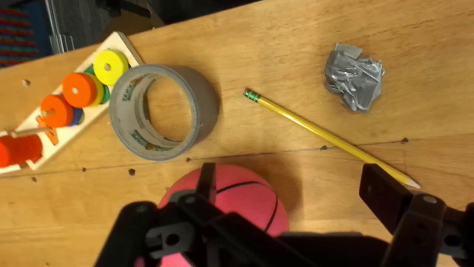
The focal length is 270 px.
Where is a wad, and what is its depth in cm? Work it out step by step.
Location: (355, 78)
Opposite edges: (327, 60), (379, 94)
Size in pixels = sqrt((379 - 327)^2 + (94 - 60)^2) = 62 px
Actual size ≈ 5.1 cm
Depth = focal length * actual size / size in pixels = 270 * 5.1 / 62 = 22.2 cm
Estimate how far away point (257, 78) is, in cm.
26.2
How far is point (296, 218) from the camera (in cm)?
28.3
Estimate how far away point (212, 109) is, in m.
0.258
